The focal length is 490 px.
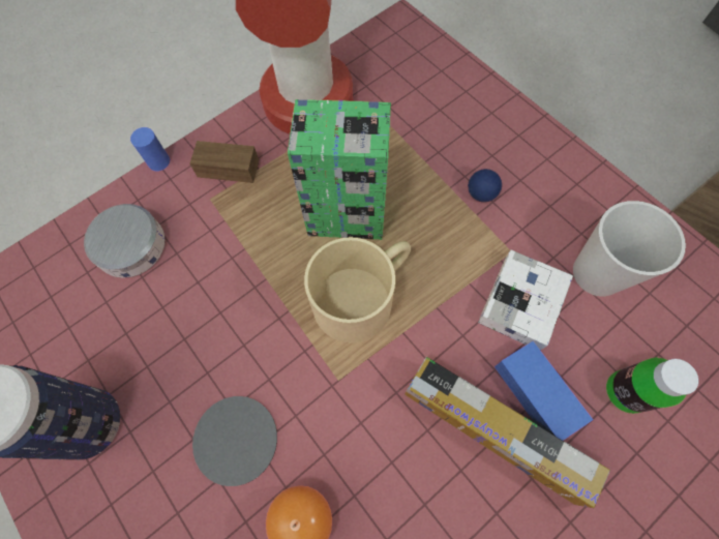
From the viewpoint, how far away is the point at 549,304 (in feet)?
1.730

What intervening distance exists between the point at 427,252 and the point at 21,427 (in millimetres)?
425

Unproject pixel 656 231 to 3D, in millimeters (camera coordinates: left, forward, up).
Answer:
(-301, 506, 39)

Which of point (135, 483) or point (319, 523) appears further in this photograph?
point (135, 483)

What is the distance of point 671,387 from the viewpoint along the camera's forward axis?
43.3 cm

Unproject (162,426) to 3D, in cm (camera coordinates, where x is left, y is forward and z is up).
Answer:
(20.7, 51.0, -16.5)

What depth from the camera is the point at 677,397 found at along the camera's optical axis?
44.6cm

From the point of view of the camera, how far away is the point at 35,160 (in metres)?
1.451

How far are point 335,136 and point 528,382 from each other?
1.001 feet

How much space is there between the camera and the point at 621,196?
0.607m

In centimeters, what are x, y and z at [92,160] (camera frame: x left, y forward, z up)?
(81.0, 144.8, 33.0)

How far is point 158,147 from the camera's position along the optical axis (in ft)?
1.968

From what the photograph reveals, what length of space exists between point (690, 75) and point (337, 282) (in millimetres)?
1559

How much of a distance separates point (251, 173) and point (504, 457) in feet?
1.409

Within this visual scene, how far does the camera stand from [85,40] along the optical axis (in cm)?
163.3

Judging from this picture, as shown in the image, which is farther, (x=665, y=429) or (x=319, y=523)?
(x=665, y=429)

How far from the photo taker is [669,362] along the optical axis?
1.448 ft

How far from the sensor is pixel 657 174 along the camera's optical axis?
1.405 m

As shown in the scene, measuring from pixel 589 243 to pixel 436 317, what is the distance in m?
0.176

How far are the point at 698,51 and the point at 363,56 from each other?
1.433m
